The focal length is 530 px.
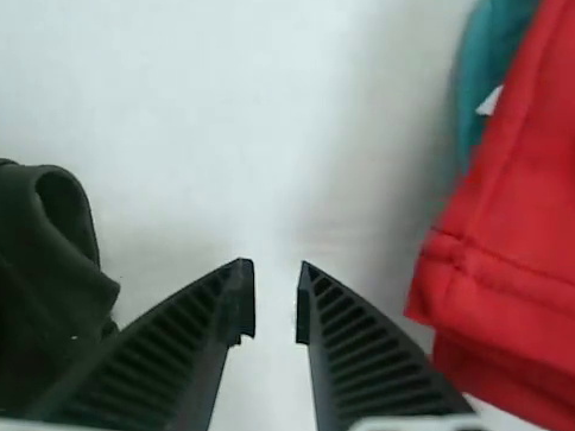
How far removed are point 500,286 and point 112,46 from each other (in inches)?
5.48

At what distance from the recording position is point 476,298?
110 mm

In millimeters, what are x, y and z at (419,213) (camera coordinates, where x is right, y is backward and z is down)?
(41, -165, -1)

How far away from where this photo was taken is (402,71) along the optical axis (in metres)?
0.171

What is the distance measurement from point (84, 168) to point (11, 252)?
0.038m

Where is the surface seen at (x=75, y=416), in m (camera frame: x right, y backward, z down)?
(-0.032, -0.082, 0.030)

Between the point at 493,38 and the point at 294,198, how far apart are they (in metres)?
0.075

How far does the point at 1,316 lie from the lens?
14.9cm

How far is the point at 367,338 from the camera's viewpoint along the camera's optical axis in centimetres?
10.5

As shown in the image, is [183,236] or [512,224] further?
[183,236]

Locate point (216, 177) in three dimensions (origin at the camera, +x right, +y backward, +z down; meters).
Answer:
(-0.022, -0.169, -0.012)

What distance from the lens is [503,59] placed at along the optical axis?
0.496 feet

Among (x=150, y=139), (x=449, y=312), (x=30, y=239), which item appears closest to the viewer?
(x=449, y=312)

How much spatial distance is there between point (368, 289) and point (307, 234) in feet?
0.082

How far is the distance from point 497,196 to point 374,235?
56 millimetres

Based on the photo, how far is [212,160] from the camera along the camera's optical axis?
0.170m

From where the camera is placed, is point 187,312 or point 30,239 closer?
point 187,312

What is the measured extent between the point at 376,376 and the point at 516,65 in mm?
72

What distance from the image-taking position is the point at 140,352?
99 mm

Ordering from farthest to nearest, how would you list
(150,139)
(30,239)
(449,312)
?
(150,139) > (30,239) > (449,312)

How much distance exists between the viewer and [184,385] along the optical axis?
0.092 metres

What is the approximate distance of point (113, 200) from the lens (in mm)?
169
